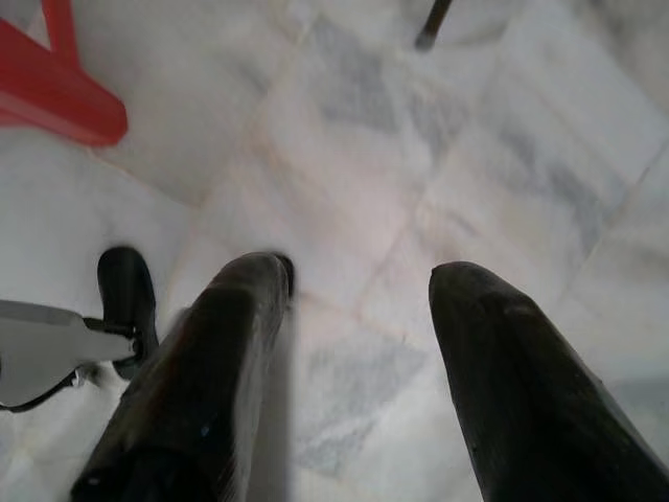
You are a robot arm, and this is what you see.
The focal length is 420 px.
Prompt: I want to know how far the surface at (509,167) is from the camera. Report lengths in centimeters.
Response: 65.2 cm.

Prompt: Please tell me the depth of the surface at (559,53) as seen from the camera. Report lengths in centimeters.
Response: 64.3 cm.

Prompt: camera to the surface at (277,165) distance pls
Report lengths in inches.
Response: 24.5 in.

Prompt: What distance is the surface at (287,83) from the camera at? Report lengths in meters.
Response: 0.615 m.

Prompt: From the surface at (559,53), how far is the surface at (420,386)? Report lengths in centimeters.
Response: 56.0 cm.

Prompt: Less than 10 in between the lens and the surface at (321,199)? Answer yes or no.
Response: No.

